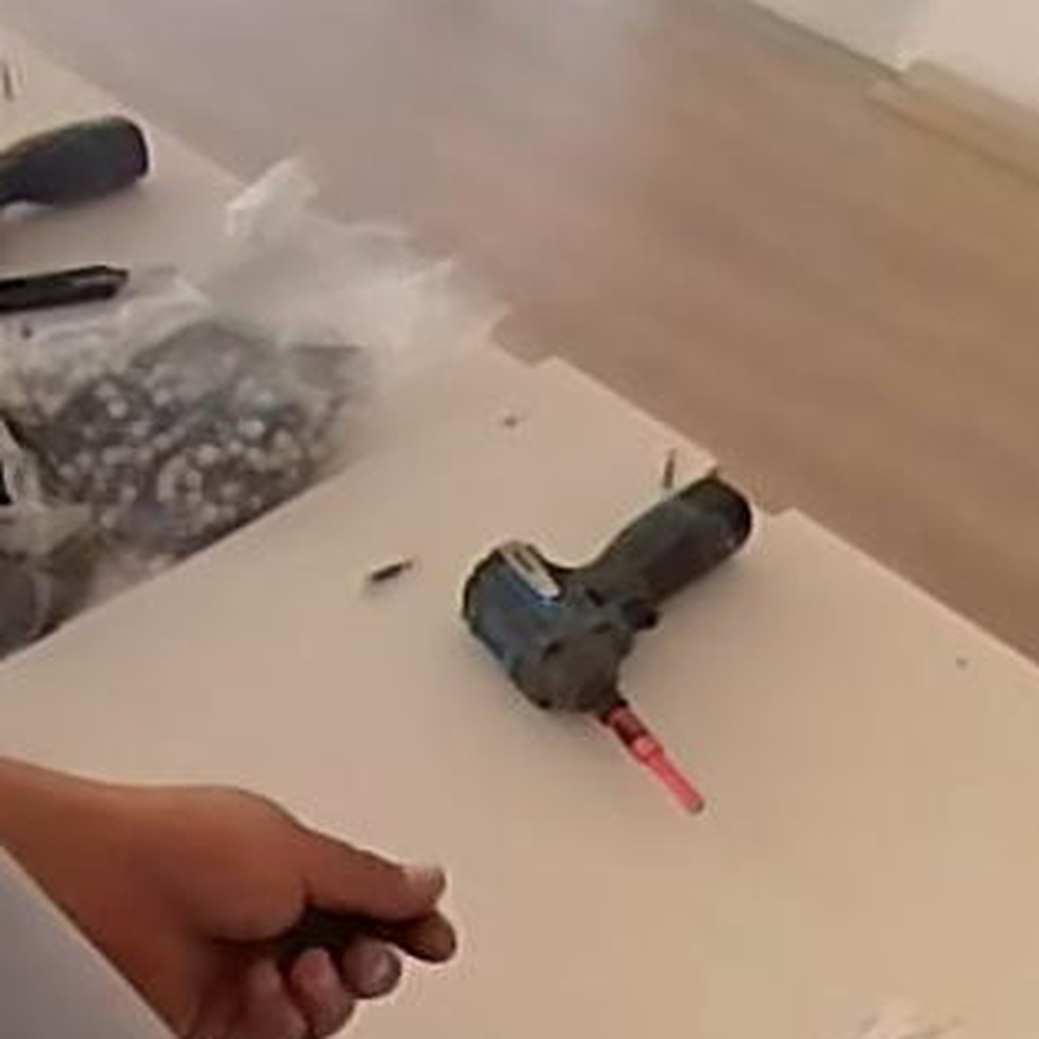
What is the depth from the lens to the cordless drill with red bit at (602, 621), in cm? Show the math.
Edge pixels: (696, 477), (696, 812)
Real span across the line of sight ≈ 20.6 cm
Apparent span = 812 - 477 = 335 px
Focal length ≈ 1850 px
Depth = focal length · real span / apparent span = 1850 · 20.6 / 335 = 113.8 cm
